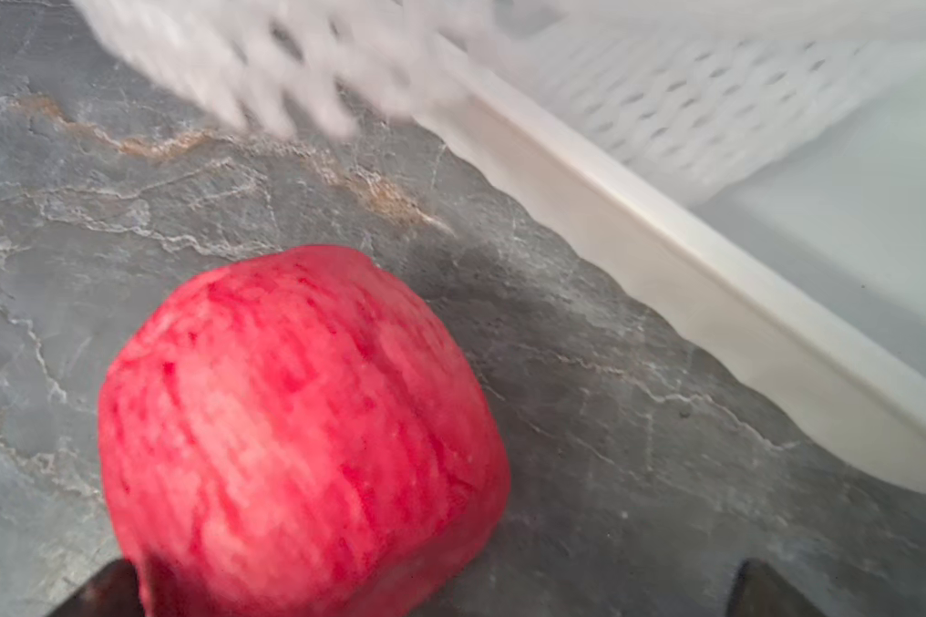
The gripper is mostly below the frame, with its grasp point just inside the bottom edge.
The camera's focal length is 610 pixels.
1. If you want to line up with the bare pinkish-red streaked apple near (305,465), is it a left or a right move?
left
